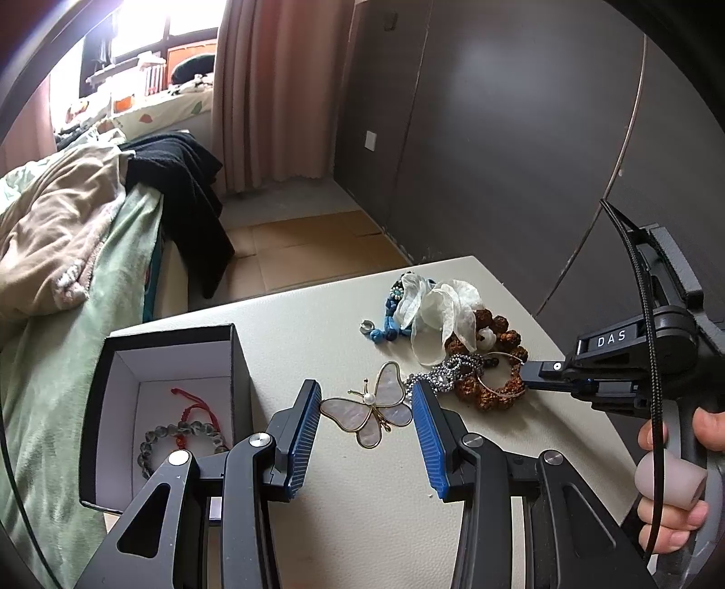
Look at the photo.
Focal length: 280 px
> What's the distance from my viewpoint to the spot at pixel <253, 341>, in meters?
0.221 m
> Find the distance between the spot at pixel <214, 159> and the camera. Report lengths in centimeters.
85.6 cm
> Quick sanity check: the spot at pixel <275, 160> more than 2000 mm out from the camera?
No
